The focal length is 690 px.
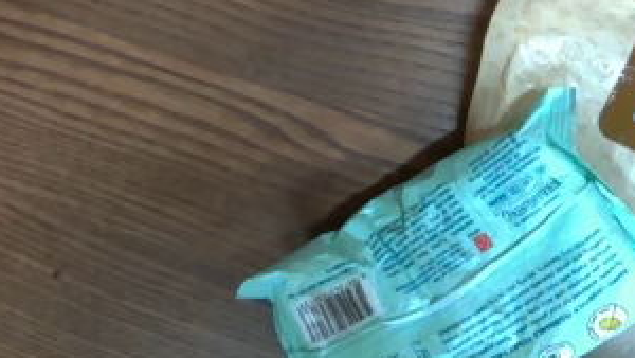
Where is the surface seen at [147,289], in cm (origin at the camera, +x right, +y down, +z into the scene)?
(-6.8, 4.4, 27.5)

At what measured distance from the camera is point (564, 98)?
0.21 meters

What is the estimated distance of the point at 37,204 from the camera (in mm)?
278

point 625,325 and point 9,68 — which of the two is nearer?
point 625,325

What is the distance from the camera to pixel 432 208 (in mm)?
220

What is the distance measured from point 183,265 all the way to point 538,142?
145mm

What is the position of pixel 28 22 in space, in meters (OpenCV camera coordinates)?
(-0.112, -0.060, 0.270)

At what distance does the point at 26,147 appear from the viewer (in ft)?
0.91

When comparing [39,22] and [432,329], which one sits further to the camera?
[39,22]

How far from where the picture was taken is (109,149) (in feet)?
0.89

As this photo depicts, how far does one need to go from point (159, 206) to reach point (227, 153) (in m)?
0.04

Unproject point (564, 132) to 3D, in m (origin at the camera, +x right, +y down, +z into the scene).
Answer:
(0.074, -0.014, 0.206)

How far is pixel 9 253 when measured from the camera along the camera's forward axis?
0.28 m

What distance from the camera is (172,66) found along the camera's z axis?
10.41 inches

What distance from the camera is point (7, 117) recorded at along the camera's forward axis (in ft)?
0.90

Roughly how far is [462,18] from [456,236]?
8.3cm

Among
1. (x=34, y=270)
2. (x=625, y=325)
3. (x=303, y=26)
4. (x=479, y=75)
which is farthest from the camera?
(x=34, y=270)

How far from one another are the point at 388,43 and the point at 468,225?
7.8cm

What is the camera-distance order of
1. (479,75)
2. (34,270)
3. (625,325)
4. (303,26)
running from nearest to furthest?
(625,325) → (479,75) → (303,26) → (34,270)

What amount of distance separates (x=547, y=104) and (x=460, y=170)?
3.3 cm

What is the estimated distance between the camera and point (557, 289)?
205mm

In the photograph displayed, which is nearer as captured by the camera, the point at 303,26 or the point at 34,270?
the point at 303,26

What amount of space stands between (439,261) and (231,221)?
88mm
